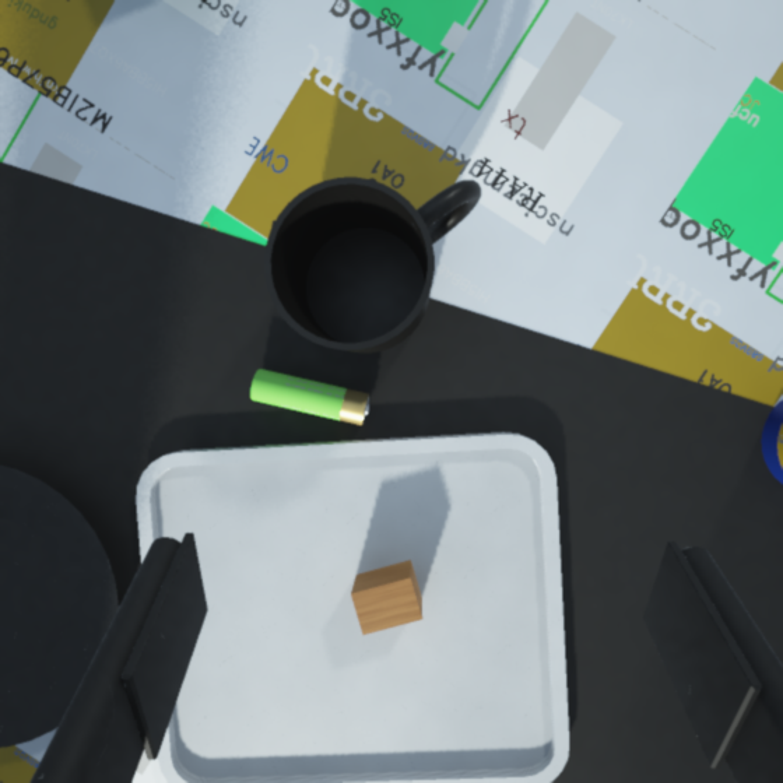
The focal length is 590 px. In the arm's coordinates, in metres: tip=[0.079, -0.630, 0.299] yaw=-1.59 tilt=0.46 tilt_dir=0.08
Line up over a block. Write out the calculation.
Block: pixel (386, 597)
Where the gripper would land: (420, 445)
Gap right in the picture ≈ -0.016 m
Gap up in the picture ≈ -0.079 m
Picture right, in the arm's axes = (cos(yaw), sin(yaw)) = (cos(-1.59), sin(-1.59)) = (-0.019, -1.000)
Picture up, in the arm's axes = (-sin(yaw), cos(yaw)) = (1.000, -0.019)
Move = gap right × picture right + gap up × picture up = -0.016 × (-0.019, -1.000) + (-0.079) × (1.000, -0.019) = (-0.079, 0.018) m
Target = tip + move = (0.079, -0.630) + (-0.079, 0.018) = (0.000, -0.612) m
Length of the move = √((-0.079)² + 0.018²) = 0.081 m
Lined up before moving (within 0.02 m)? 0.081 ≥ 0.02, so no
